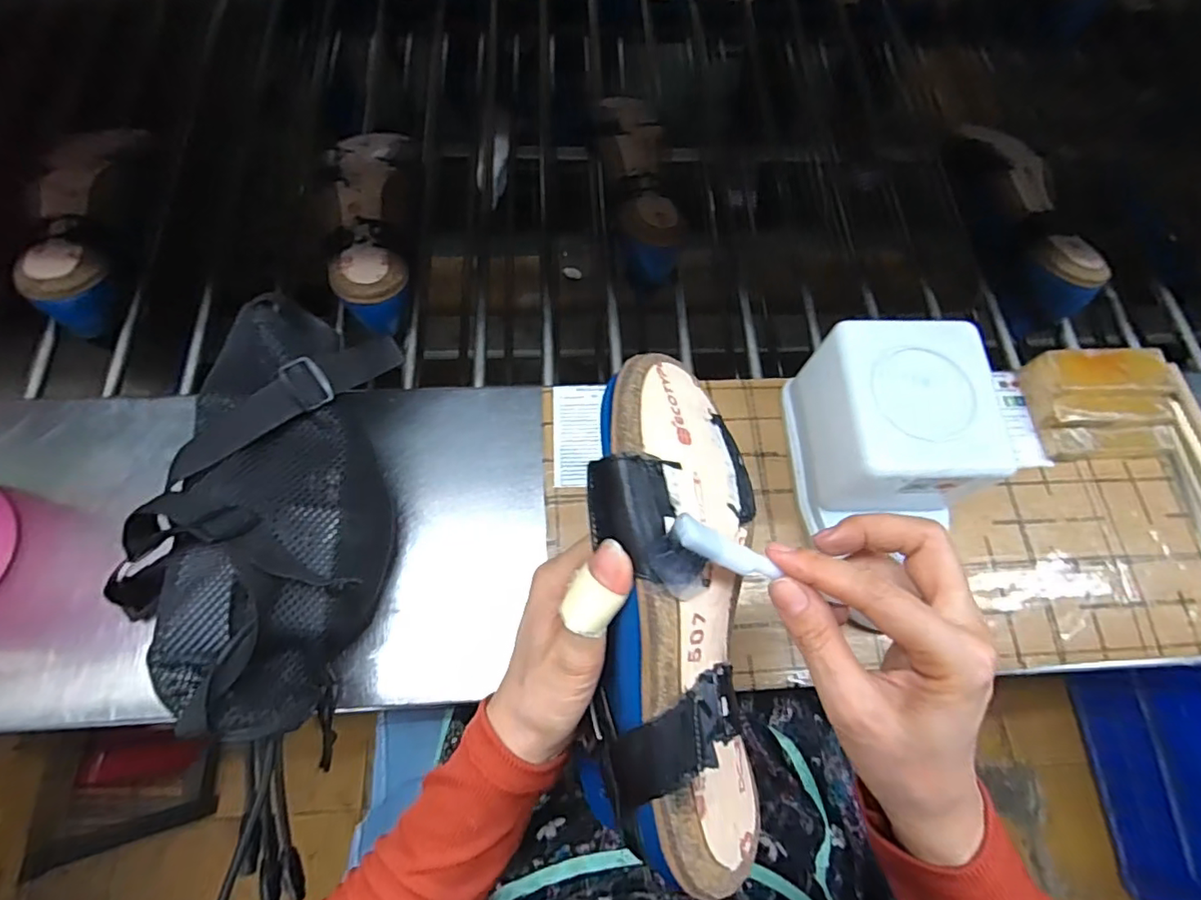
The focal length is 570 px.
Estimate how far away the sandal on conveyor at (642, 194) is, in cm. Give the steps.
Opposite edges: (622, 96), (662, 286)
Physical size ≈ 19.4 cm
Apparent size = √((662 − 622)² + (286 − 96)²) = 194 px
Distance from the camera = focal length × physical size ÷ apparent size = 570 × 19.4 ÷ 194 = 57.0 cm
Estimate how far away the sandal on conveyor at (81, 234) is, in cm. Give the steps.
Opposite edges: (125, 128), (73, 335)
Physical size ≈ 19.4 cm
Apparent size = √((125 − 73)² + (335 − 128)²) = 213 px
Distance from the camera = focal length × physical size ÷ apparent size = 570 × 19.4 ÷ 213 = 51.9 cm
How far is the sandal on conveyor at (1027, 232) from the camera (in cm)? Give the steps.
Opposite edges: (968, 124), (1060, 323)
Physical size ≈ 22.1 cm
Apparent size = √((1060 − 968)² + (323 − 124)²) = 219 px
Distance from the camera = focal length × physical size ÷ apparent size = 570 × 22.1 ÷ 219 = 57.5 cm
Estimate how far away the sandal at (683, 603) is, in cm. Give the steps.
Opposite edges: (673, 357), (673, 887)
Physical size ≈ 23.5 cm
Apparent size = 887 − 357 = 530 px
Distance from the camera = focal length × physical size ÷ apparent size = 570 × 23.5 ÷ 530 = 25.3 cm
